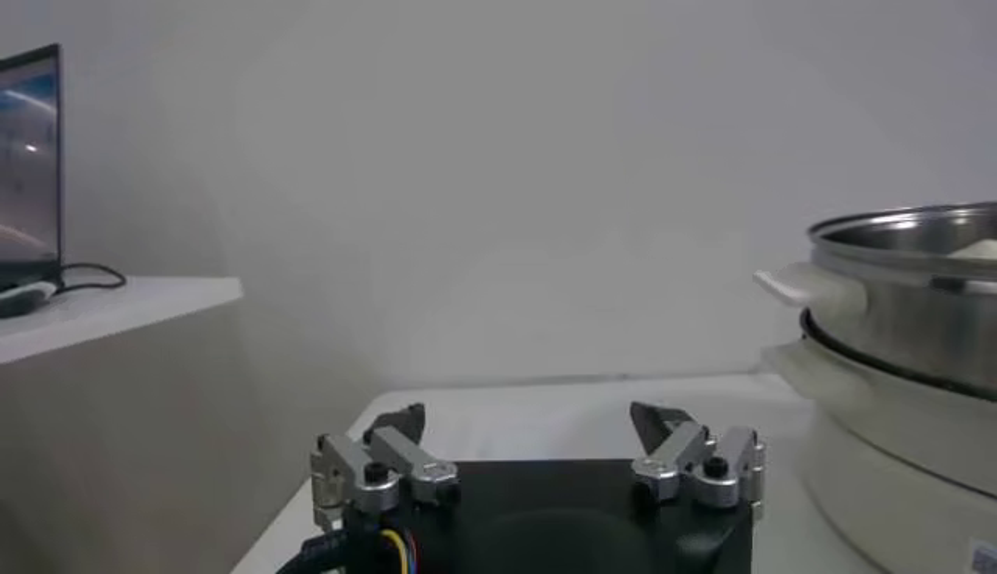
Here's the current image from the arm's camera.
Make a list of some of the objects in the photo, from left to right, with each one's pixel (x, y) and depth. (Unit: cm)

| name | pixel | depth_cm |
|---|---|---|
| computer mouse | [19, 301] | 42.4 |
| black laptop | [30, 83] | 56.9 |
| white electric steamer pot | [896, 353] | 29.5 |
| stainless steel steamer basket | [913, 290] | 28.1 |

